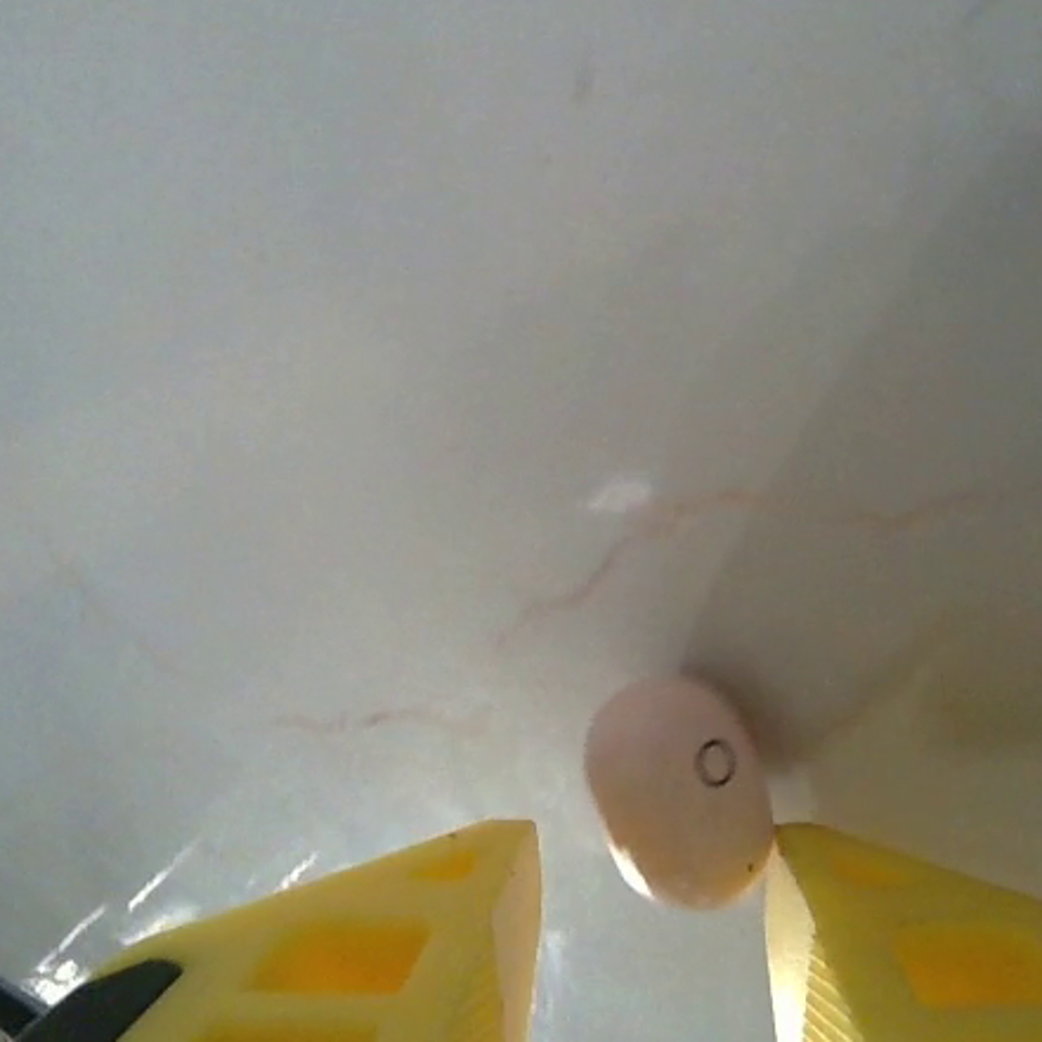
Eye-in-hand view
Planning a pinch grasp on the pale pink earbud: how wide is it? Tell me briefly. 0.016 m or so.
distance camera the pale pink earbud
Answer in a sentence. The pale pink earbud sits about 0.084 m away.
